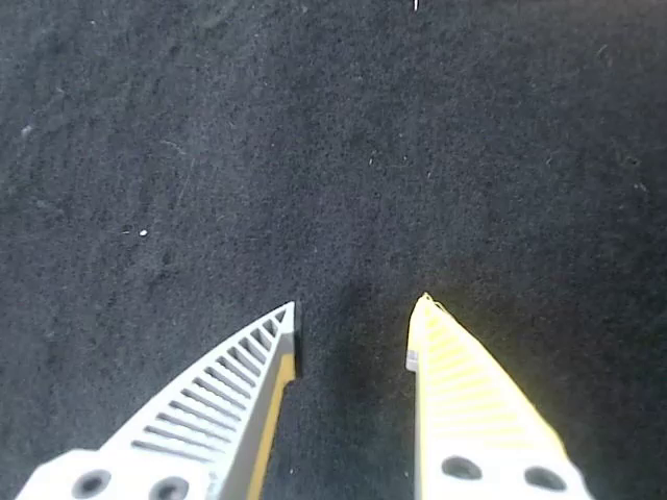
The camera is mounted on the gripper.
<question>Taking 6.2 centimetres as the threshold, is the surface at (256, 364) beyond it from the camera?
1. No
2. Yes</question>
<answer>2. Yes</answer>
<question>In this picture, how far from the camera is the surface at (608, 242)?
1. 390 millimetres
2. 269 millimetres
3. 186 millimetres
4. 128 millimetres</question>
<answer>4. 128 millimetres</answer>
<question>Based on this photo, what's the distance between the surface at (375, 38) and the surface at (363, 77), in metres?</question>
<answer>0.013 metres</answer>
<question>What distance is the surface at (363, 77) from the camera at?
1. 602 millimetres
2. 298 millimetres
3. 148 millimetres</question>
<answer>3. 148 millimetres</answer>
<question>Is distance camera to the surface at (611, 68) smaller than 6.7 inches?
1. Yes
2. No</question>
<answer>1. Yes</answer>
